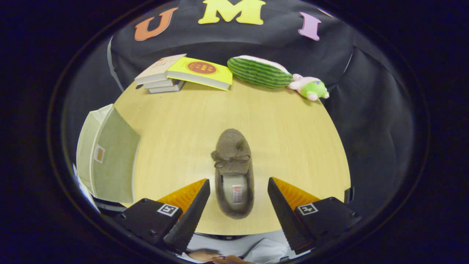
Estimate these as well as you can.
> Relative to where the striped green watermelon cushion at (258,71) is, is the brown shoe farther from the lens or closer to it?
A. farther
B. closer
B
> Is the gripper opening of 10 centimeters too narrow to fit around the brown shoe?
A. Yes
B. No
B
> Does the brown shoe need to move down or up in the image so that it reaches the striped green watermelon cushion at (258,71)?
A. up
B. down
A
